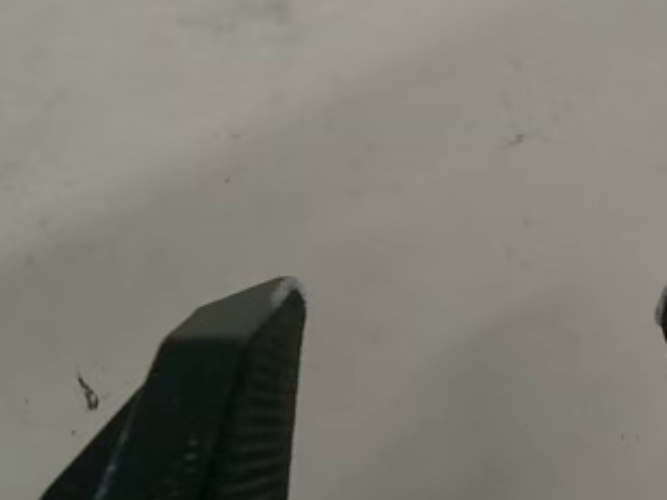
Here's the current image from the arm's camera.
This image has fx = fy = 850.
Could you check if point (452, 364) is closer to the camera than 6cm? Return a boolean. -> false
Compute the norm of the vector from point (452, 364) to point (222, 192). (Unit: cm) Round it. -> approx. 5cm
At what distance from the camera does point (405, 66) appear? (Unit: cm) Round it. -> approx. 16cm
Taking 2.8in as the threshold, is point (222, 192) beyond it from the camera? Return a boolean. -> true
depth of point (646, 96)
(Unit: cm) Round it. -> approx. 15cm
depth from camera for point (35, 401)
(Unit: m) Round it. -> approx. 0.14m
